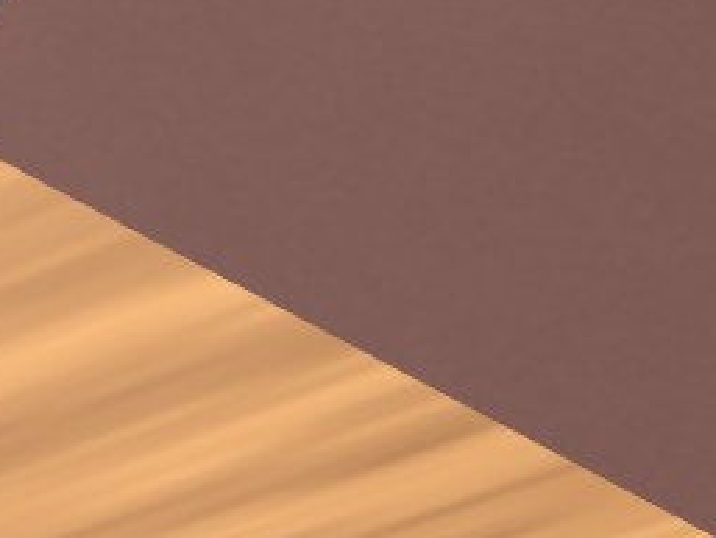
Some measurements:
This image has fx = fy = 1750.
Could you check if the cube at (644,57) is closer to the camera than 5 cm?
no
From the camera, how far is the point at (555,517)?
18.4 cm
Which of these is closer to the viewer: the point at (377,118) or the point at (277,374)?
the point at (377,118)
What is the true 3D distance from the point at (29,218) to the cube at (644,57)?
8.8 cm
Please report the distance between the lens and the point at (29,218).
17.3 cm
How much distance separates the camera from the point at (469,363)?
10.9 cm
